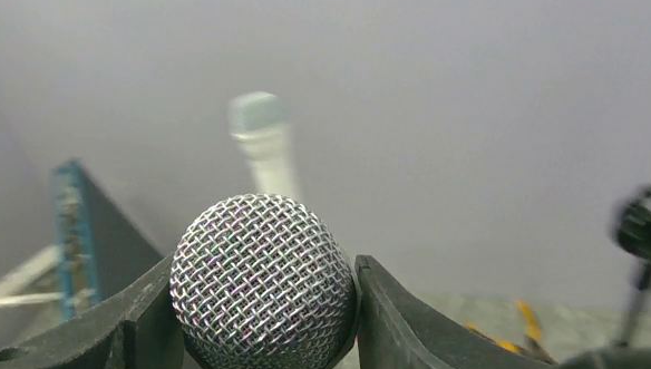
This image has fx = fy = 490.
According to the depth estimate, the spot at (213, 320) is 10.9 centimeters from the camera.
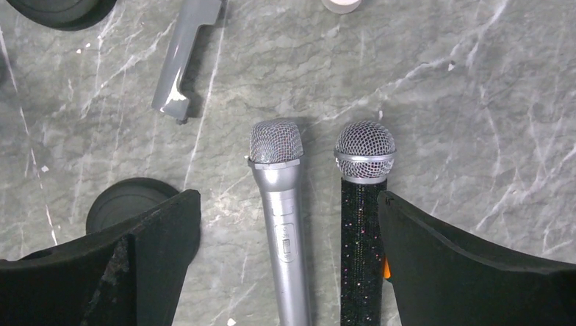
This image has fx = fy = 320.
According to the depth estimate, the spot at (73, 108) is 30.6 centimeters from the camera.
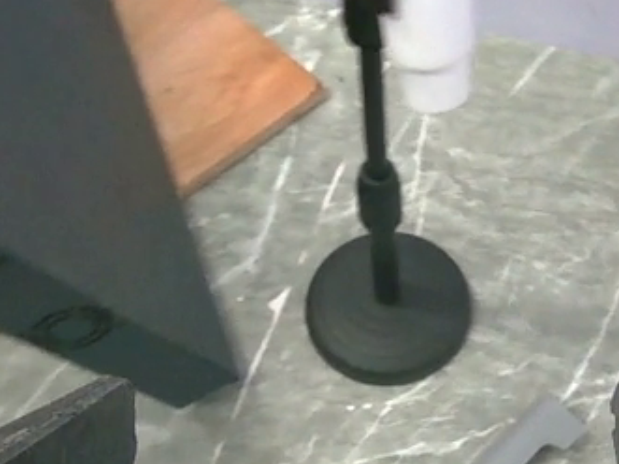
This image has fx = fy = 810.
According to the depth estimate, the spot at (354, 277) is 54.0 centimeters from the camera.
